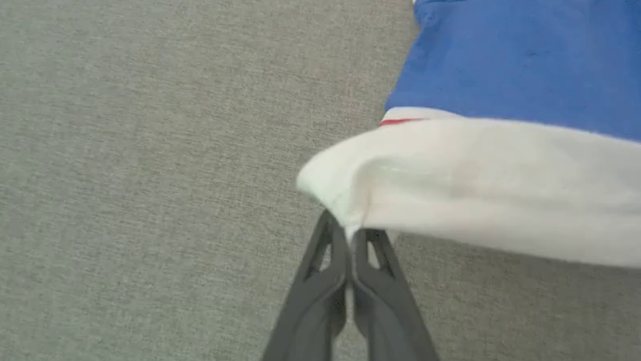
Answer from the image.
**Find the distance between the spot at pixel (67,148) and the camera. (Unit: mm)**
around 188 mm

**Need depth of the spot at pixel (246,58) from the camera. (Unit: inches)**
around 8.0 in

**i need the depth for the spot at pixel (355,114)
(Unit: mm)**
around 185 mm

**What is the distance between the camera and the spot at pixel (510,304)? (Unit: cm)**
around 15.3 cm

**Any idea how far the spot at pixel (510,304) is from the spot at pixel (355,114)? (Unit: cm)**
around 10.6 cm

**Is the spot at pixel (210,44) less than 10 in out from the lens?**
yep

